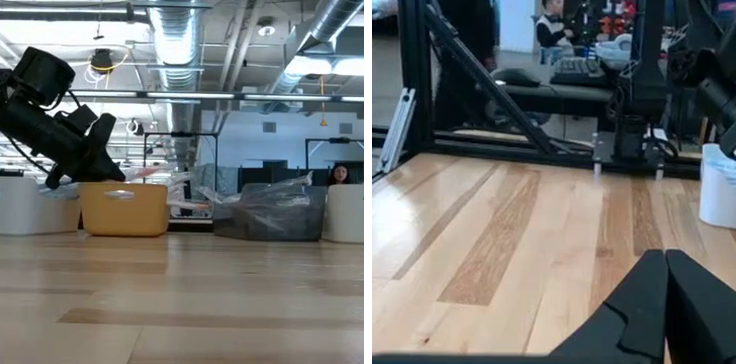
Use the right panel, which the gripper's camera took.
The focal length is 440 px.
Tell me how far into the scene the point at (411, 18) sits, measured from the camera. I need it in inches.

28.5 inches from the camera.

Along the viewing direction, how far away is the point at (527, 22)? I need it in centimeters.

428.8 centimeters.

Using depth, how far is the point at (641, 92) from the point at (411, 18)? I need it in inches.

I get 14.8 inches.

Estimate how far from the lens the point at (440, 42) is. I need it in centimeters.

Roughly 75.1 centimeters.

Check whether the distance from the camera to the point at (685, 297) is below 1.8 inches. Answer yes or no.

No

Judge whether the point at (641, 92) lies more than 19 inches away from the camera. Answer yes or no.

Yes

